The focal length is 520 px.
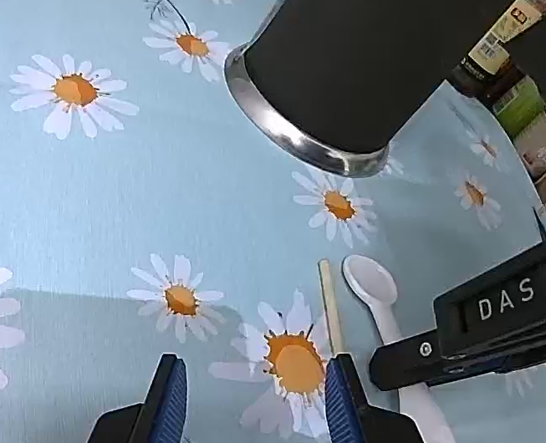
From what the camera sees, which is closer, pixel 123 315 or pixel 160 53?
pixel 123 315

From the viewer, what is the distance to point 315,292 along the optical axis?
0.23 meters

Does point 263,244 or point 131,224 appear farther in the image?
point 263,244

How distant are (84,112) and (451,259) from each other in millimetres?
227

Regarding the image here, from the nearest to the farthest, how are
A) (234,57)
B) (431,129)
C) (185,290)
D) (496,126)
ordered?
(185,290), (234,57), (431,129), (496,126)

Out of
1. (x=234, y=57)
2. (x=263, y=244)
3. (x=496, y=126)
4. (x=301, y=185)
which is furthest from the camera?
(x=496, y=126)

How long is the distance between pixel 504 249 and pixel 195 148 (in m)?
0.24

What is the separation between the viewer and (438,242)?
1.021 ft

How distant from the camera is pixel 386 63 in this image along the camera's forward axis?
0.830 feet

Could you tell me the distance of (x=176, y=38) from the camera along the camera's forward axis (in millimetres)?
303

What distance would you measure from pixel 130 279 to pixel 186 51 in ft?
0.55

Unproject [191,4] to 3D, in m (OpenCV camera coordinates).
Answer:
(-0.057, -0.154, 0.341)

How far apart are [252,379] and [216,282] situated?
4.3 centimetres

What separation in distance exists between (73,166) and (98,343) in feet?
0.26

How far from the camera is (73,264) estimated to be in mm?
179

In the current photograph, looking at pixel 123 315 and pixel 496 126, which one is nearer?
pixel 123 315

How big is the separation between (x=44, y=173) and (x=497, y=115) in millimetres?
468

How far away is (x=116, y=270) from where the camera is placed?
0.614 feet

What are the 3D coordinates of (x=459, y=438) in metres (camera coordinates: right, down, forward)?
(0.091, 0.104, 0.222)

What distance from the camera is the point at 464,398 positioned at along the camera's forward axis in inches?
9.45

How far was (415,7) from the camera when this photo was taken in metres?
0.23

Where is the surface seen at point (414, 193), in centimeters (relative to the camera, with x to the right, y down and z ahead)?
(9.3, -1.9, 33.1)

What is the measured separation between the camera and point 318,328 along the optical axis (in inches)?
8.70
